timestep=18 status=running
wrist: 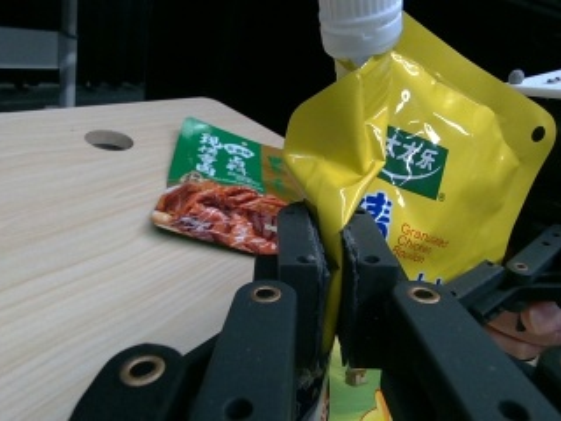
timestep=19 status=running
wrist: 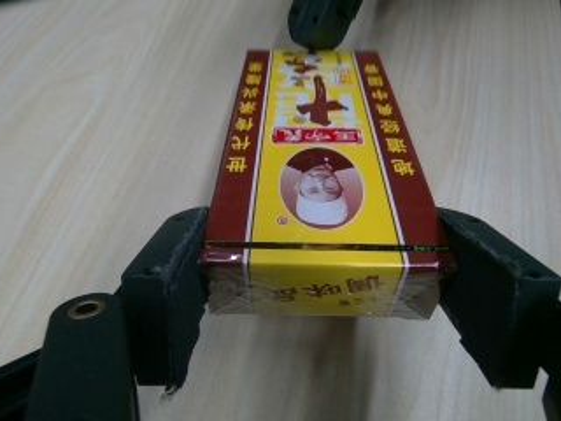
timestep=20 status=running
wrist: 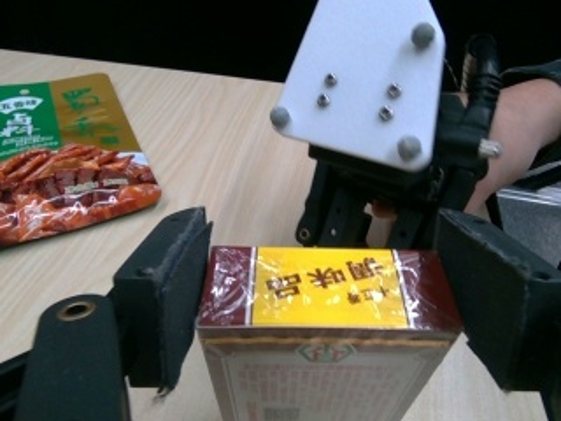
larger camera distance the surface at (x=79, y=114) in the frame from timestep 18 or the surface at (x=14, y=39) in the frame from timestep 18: The surface at (x=14, y=39) in the frame from timestep 18.
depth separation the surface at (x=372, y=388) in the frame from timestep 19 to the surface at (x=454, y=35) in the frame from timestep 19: 8 cm.
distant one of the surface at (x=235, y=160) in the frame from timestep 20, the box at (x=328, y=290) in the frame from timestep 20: The surface at (x=235, y=160) in the frame from timestep 20.
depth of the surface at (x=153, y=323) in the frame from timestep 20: 7 cm.
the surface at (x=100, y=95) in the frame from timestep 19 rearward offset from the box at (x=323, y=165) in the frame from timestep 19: 9 cm.
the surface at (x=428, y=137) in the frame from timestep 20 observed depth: 13 cm.
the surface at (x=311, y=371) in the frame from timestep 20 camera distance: 8 cm.
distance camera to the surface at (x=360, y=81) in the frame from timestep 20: 13 cm.
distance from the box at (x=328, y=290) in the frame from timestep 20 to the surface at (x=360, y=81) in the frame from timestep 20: 8 cm.
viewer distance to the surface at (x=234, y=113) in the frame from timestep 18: 61 cm.
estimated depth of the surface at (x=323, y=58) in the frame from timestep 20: 14 cm.
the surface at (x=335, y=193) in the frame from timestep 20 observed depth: 18 cm.
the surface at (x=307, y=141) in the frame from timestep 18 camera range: 12 cm.
